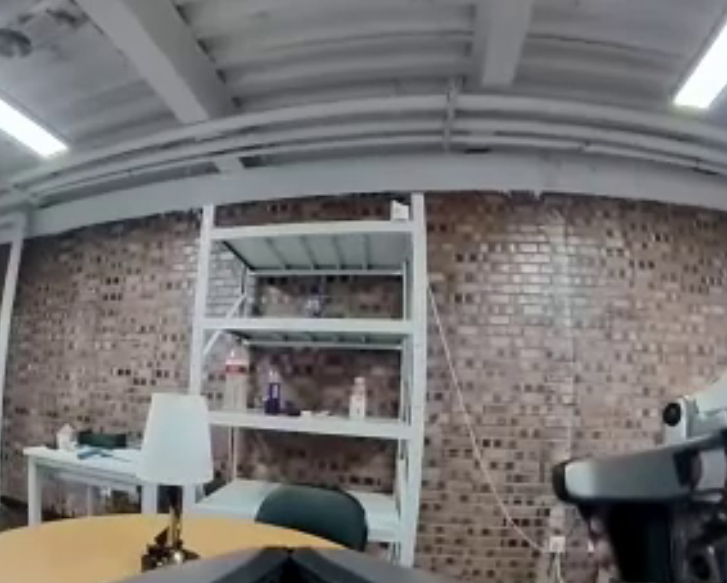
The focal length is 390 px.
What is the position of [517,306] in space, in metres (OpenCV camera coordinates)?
(0.883, 0.072, 2.250)

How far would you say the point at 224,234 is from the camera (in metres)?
1.736

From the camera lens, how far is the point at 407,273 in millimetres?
2269

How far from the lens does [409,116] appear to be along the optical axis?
7.218 ft

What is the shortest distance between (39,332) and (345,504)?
9.381 feet

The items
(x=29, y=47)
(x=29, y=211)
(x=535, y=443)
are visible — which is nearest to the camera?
(x=29, y=47)

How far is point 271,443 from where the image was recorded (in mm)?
2111

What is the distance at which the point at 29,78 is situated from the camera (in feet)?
6.005

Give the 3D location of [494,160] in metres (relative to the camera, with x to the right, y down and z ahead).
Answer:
(0.836, -0.832, 2.499)

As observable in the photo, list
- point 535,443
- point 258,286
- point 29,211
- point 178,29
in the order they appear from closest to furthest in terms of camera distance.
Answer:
point 178,29 < point 535,443 < point 258,286 < point 29,211

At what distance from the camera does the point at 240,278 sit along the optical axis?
2414 millimetres

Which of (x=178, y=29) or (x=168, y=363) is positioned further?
(x=168, y=363)

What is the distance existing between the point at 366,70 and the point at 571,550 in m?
3.000

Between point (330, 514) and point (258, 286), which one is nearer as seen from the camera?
point (330, 514)

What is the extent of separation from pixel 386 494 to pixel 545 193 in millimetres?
2029

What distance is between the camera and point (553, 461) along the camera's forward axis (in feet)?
6.571

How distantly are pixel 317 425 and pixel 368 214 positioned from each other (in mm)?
1418

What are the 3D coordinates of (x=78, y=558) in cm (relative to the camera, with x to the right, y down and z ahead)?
(-60.3, 57.5, 56.4)

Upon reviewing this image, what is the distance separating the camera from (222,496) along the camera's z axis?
1592mm

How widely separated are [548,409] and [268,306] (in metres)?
1.731

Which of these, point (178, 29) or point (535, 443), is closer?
point (178, 29)

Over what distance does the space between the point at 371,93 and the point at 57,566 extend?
9.068 ft

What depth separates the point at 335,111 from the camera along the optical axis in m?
2.041
